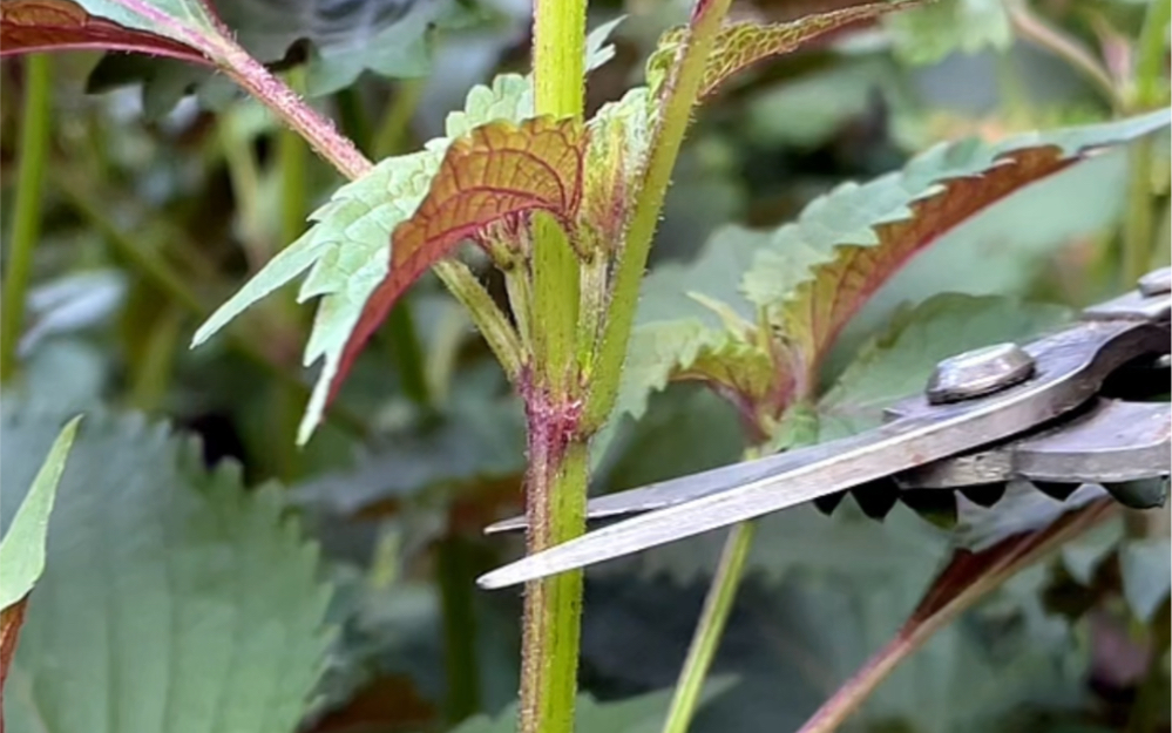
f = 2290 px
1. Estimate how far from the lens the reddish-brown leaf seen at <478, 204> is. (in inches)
7.6 in
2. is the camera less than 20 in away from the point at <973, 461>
yes
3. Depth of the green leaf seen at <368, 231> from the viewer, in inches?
7.4 in
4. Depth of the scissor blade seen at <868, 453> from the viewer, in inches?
8.2 in
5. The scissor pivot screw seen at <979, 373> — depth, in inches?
8.6 in
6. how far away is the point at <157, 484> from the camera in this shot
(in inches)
11.5 in
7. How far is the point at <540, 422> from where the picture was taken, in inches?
8.3 in
